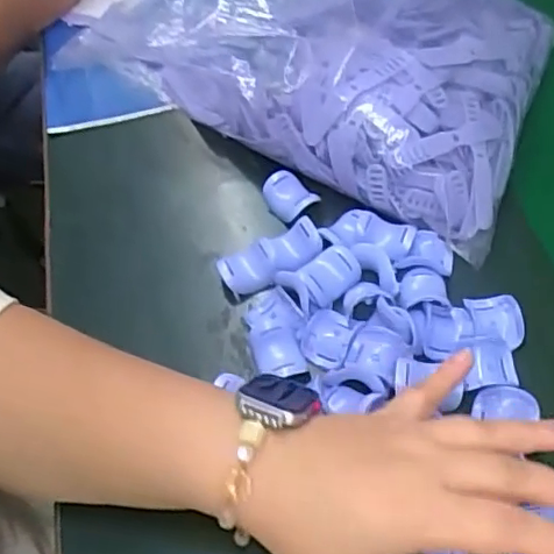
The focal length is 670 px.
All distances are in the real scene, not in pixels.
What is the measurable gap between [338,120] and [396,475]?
0.807 feet

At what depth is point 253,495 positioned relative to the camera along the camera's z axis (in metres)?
0.30

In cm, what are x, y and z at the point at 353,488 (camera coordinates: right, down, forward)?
(3.3, 9.0, 28.5)

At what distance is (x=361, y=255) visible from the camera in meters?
0.43

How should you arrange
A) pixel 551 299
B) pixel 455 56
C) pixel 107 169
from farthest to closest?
1. pixel 107 169
2. pixel 455 56
3. pixel 551 299

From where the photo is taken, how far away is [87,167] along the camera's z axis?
0.56 metres

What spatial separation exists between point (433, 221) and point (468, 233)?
0.082 ft

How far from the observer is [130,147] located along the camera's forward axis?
557 millimetres

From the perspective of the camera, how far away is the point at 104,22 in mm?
644

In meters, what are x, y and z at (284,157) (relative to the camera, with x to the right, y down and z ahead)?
(0.006, -0.087, 0.487)

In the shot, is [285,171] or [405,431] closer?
[405,431]

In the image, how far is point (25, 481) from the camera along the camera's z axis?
14.14 inches

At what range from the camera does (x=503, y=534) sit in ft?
0.92

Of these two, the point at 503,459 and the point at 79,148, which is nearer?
the point at 503,459

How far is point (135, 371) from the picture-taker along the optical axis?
1.190 ft

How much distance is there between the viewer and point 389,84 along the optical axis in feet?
1.46

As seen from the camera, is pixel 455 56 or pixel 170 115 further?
pixel 170 115

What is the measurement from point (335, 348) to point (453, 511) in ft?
0.47

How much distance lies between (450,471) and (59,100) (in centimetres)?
44.7

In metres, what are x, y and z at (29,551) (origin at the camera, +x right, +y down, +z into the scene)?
(-0.147, 0.164, 0.412)

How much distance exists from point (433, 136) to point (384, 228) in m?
0.07

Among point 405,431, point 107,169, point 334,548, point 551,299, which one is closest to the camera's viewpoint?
point 334,548

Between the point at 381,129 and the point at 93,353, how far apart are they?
0.746 feet
